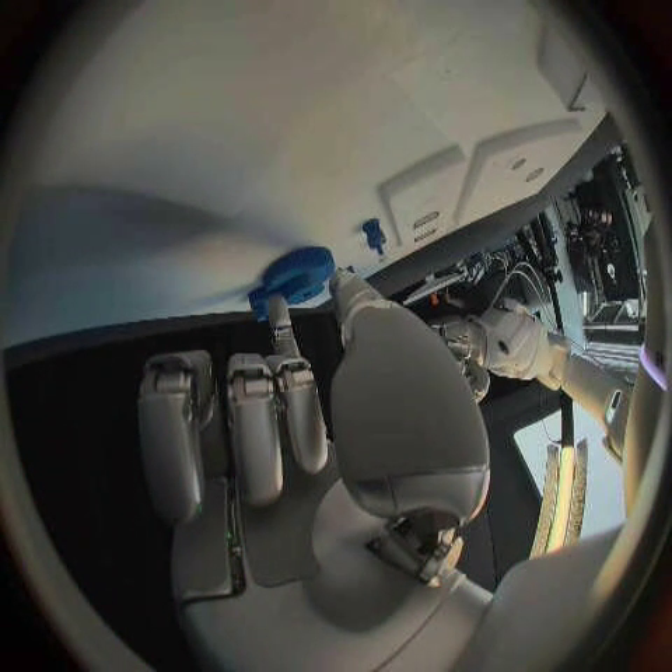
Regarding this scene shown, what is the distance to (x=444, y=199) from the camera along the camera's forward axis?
0.112 m

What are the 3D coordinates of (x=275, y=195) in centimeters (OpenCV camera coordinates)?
(-2.4, -5.0, 7.3)

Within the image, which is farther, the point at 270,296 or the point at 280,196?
the point at 270,296

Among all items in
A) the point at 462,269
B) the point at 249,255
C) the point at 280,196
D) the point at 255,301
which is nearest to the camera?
the point at 280,196

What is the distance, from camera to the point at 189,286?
4.06 inches

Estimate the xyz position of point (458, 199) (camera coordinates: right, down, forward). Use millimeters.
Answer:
(104, -90, 117)

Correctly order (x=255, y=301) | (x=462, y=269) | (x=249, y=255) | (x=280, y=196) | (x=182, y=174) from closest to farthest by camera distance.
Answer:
(x=182, y=174)
(x=280, y=196)
(x=249, y=255)
(x=255, y=301)
(x=462, y=269)

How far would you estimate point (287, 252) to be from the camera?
0.124 meters

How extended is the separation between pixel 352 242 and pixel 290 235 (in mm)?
60

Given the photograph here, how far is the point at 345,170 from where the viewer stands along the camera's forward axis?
0.073 meters

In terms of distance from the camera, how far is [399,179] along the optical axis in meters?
0.087

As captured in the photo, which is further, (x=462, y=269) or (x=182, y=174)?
(x=462, y=269)

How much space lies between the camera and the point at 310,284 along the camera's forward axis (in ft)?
0.465

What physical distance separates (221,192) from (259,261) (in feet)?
0.202

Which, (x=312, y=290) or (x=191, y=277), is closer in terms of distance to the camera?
(x=191, y=277)

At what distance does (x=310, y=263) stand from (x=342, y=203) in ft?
0.137

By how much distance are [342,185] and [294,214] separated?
2.7cm

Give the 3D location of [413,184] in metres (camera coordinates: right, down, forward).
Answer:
(0.047, -0.069, 0.087)

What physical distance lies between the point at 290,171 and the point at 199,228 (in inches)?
1.78

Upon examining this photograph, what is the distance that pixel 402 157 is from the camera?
0.236 ft

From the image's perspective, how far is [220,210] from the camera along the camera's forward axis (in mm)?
66

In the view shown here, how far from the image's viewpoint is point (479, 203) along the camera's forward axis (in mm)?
133

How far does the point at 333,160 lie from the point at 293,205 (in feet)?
0.091
